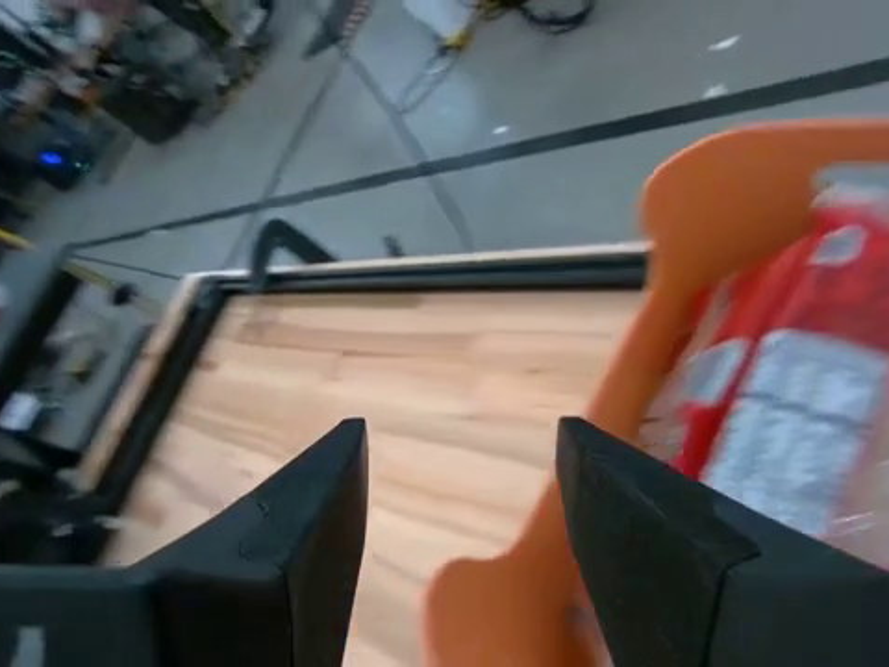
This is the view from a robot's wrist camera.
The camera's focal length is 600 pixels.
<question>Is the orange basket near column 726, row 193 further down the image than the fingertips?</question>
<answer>no</answer>
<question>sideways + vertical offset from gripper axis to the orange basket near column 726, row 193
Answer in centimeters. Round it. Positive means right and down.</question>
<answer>(14, -2)</answer>
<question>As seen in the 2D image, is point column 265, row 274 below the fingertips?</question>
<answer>no</answer>
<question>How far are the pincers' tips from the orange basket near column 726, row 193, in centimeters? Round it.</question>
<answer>24</answer>
